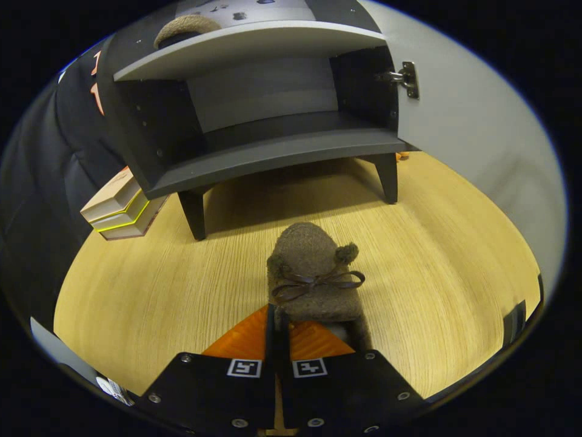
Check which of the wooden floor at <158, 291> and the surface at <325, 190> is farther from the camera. surface at <325, 190>
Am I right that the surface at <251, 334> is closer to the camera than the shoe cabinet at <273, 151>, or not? Yes.
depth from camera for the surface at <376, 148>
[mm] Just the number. 200
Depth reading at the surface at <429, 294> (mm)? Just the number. 164
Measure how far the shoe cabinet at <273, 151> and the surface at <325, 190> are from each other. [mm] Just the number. 134
